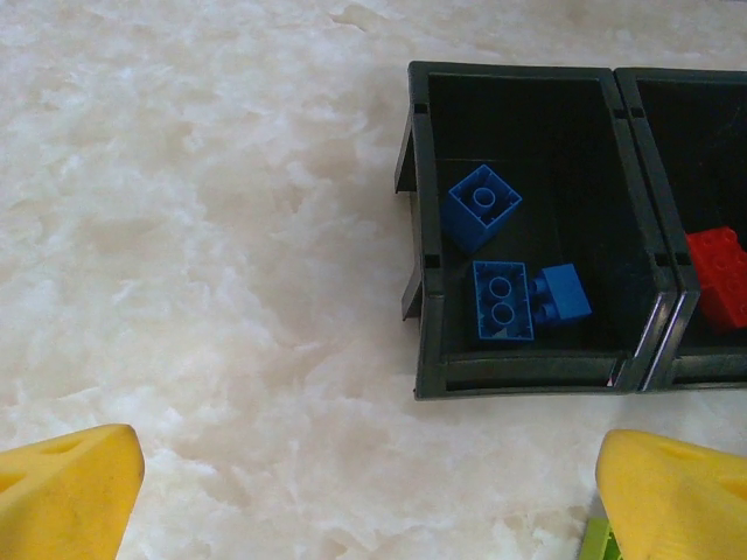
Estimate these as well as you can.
If a scanner read the photo column by column starting from the left, which would it reach first: the blue brick at <481, 203> or the green lego at <595, 539>?
Answer: the blue brick
From the camera's view, a person staring at the red lego at <719, 259> hears 'look at the green lego at <595, 539>'. Which way do they turn, right or left?
Answer: left
From the camera's view, a person staring at the red lego at <719, 259> hears 'look at the blue brick at <481, 203>'. Which way do they turn, left or right?
Answer: left
